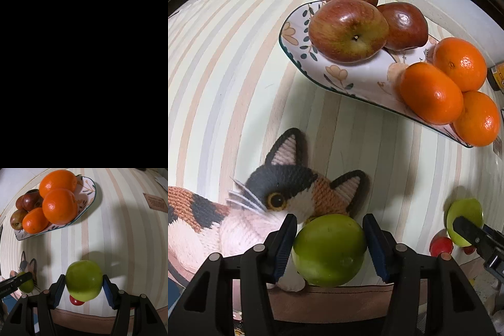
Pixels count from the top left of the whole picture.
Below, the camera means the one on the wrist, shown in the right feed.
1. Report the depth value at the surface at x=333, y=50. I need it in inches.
3.8 inches
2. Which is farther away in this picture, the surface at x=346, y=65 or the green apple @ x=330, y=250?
the surface at x=346, y=65
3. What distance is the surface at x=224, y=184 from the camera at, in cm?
11.6 centimetres
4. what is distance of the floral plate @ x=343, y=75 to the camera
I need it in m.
0.128 metres
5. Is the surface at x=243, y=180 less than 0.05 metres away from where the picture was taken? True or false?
false
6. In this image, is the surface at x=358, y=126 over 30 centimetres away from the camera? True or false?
false
